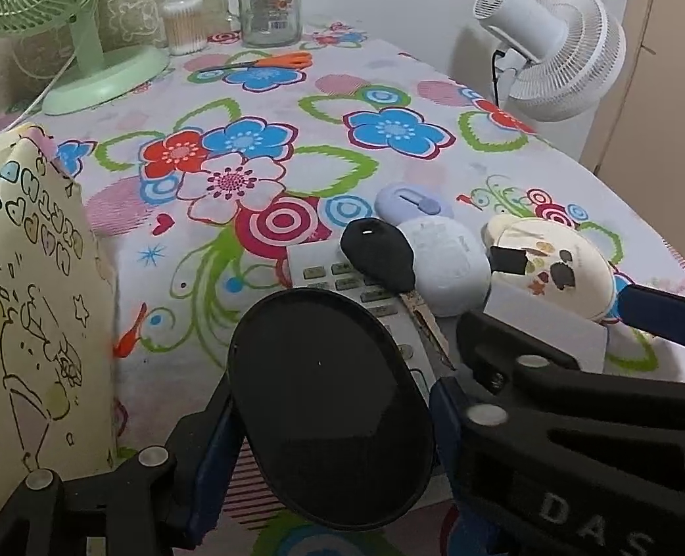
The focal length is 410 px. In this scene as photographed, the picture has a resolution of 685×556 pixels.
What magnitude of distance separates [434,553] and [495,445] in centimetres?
8.4

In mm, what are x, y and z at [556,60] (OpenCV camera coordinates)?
(371, -376, 554)

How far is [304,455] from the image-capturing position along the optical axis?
9.7 centimetres

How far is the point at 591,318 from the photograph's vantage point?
170mm

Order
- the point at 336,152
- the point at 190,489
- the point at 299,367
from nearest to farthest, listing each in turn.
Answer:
1. the point at 190,489
2. the point at 299,367
3. the point at 336,152

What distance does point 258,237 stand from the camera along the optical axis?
212 mm

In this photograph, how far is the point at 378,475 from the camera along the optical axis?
0.099m

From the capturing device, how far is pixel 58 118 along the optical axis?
0.342 m

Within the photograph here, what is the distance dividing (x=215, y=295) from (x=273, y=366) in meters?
0.089

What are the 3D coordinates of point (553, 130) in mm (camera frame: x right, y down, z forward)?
(618, -430, 1010)

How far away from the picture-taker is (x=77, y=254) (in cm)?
14.1

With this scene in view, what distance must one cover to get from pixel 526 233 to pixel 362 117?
167 mm

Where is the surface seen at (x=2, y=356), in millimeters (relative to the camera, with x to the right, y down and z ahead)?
(-82, 19, 71)

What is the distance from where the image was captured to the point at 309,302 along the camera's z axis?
123 millimetres

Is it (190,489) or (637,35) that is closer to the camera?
(190,489)

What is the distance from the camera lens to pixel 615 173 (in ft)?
3.341

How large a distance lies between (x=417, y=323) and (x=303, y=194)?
118 millimetres

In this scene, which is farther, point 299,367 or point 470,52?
point 470,52

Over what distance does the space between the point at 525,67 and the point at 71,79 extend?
721mm

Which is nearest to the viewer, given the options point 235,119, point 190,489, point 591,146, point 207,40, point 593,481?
point 593,481

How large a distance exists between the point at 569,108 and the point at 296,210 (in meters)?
0.594

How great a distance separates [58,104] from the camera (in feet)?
1.148

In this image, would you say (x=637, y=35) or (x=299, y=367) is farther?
(x=637, y=35)
